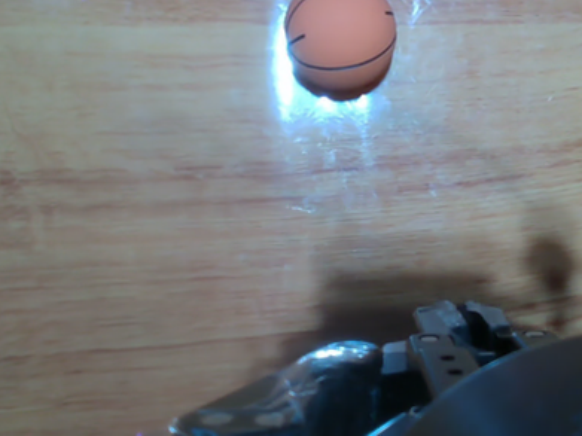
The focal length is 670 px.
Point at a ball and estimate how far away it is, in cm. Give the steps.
Location: (340, 17)
Opposite edges: (288, 44), (394, 29)
Apparent span = √((394 - 288)² + (44 - 29)²) = 107 px
True span ≈ 5.5 cm
Distance = focal length · true span / apparent span = 670 · 5.5 / 107 = 34.4 cm
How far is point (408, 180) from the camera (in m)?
0.392
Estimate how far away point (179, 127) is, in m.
0.390
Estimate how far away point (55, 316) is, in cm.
39.2
